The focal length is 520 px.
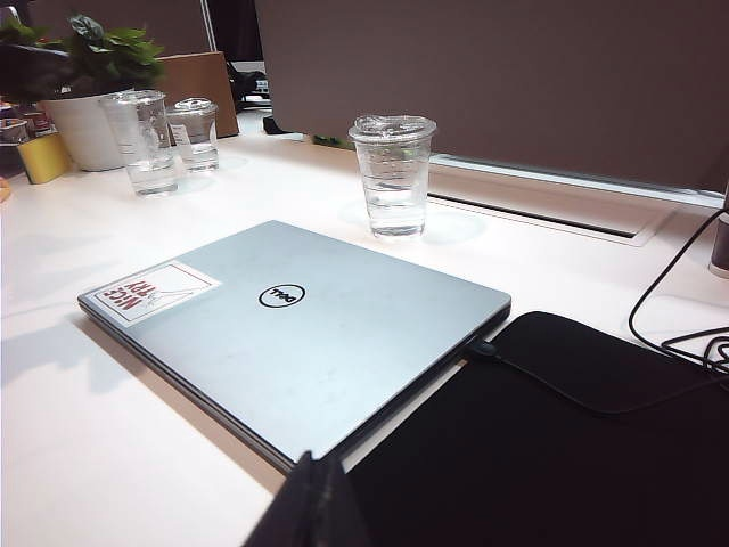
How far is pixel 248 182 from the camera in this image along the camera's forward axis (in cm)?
83.8

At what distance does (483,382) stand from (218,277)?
270mm

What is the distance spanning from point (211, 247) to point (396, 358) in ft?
0.94

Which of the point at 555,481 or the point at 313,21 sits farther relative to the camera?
the point at 313,21

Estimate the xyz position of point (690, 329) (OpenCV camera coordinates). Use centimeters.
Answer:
(24.3, 4.4, 39.6)

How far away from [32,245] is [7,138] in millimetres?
443

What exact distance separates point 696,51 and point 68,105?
0.93 meters

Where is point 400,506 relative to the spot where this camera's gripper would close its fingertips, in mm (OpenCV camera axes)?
(24, 82, 168)

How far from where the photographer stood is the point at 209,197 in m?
0.78

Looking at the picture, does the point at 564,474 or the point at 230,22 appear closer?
the point at 564,474

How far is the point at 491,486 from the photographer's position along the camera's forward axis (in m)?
0.27

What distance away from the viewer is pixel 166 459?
1.032ft

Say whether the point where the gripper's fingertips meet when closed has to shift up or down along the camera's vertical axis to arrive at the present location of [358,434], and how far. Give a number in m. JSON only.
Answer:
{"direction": "down", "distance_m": 0.058}

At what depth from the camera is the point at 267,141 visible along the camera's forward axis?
1102 mm

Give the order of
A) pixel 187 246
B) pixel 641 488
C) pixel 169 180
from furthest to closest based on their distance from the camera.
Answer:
1. pixel 169 180
2. pixel 187 246
3. pixel 641 488

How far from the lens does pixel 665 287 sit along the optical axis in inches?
17.87

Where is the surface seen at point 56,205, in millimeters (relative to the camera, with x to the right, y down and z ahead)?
(-483, -101, 798)

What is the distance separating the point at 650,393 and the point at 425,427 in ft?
0.48

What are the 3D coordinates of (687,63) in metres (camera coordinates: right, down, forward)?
(0.337, -0.222, 0.553)

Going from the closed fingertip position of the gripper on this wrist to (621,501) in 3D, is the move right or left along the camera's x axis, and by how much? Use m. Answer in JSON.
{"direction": "right", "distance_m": 0.134}

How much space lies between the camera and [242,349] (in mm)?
381

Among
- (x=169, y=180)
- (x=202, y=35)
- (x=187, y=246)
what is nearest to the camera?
(x=187, y=246)

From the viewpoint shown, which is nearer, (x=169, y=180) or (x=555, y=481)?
(x=555, y=481)

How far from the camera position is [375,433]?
0.32 meters

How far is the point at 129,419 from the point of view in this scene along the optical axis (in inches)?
13.75

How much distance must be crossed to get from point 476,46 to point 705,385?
1.792 feet

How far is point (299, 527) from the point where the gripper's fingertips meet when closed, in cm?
1.6
